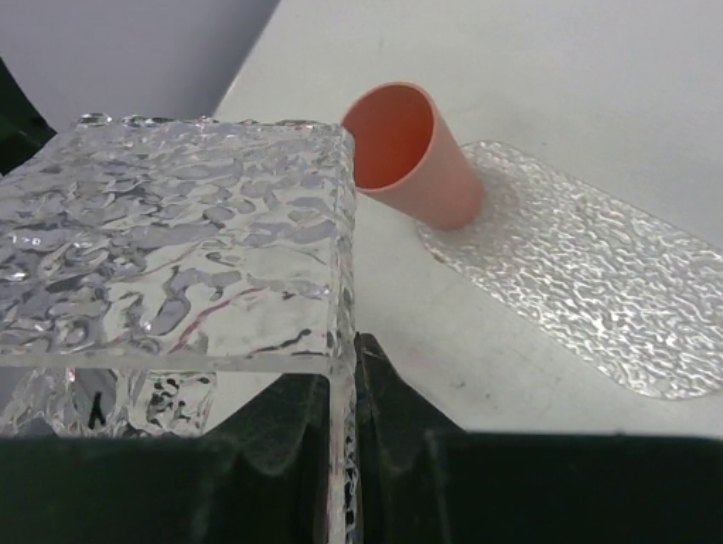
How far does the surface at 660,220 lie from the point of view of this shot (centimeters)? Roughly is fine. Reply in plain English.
The surface at 660,220 sits about 42 cm away.
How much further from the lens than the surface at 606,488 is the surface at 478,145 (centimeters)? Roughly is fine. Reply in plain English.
Approximately 48 cm.
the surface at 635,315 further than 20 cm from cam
yes
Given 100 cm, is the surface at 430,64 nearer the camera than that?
yes
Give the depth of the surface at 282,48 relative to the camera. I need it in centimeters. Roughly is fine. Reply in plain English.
That's 69 cm.
